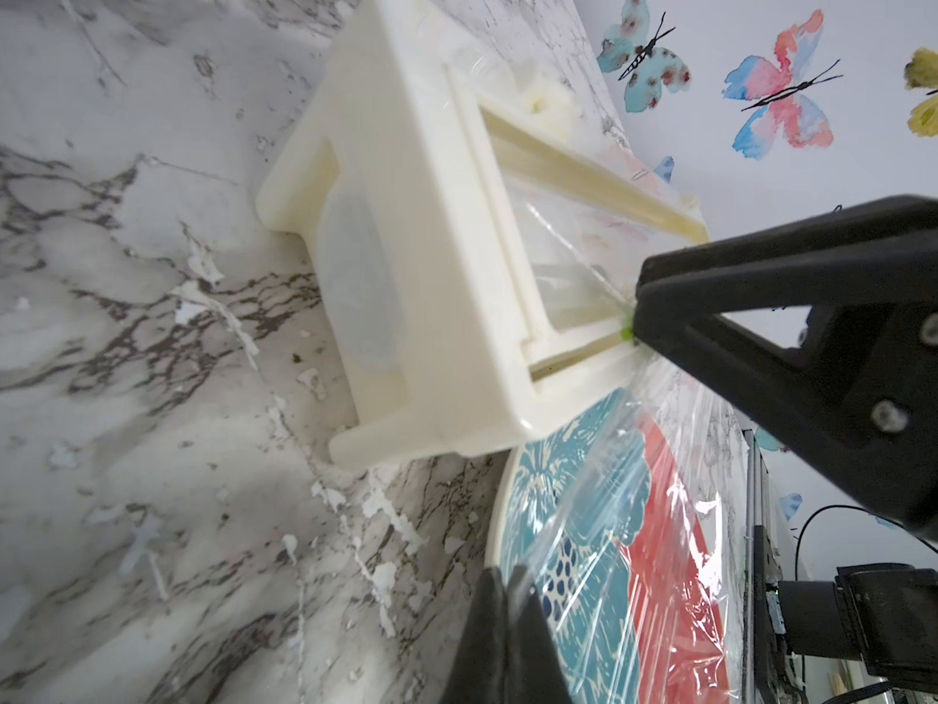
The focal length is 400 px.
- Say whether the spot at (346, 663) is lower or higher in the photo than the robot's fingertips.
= Lower
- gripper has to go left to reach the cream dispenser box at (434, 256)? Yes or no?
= Yes
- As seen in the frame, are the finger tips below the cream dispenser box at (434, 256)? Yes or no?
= Yes
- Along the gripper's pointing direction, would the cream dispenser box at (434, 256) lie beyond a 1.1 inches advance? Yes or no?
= No
